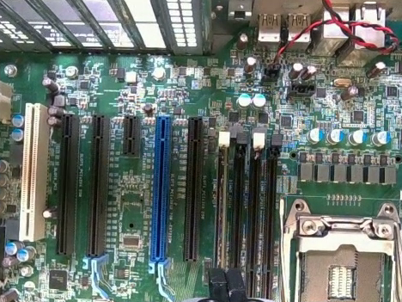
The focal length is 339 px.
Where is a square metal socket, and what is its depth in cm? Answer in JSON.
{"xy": [343, 269], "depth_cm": 21.1}
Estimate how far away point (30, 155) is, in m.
0.208
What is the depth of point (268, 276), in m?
0.212
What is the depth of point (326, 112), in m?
0.216
